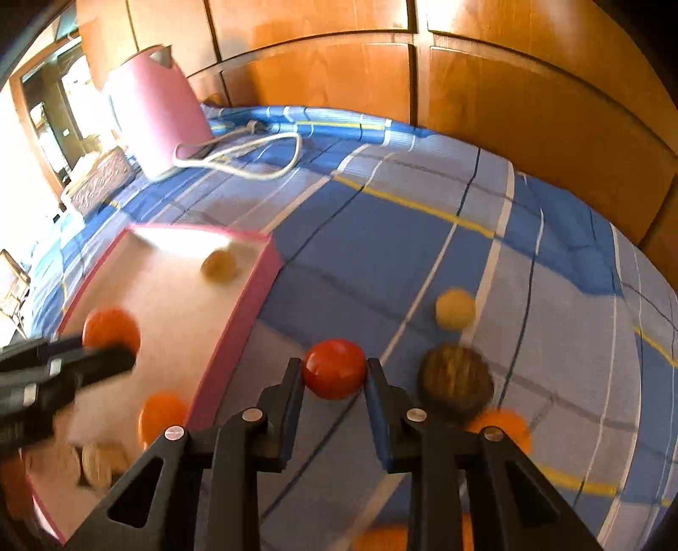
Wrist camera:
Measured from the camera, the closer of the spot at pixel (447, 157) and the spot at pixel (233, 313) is the spot at pixel (233, 313).
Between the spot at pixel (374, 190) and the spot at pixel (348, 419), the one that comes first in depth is the spot at pixel (348, 419).
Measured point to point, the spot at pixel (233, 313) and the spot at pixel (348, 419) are 8.4 cm apart.
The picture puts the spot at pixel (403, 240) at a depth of 19.5 cm.
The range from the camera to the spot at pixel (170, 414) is 10.2 cm.
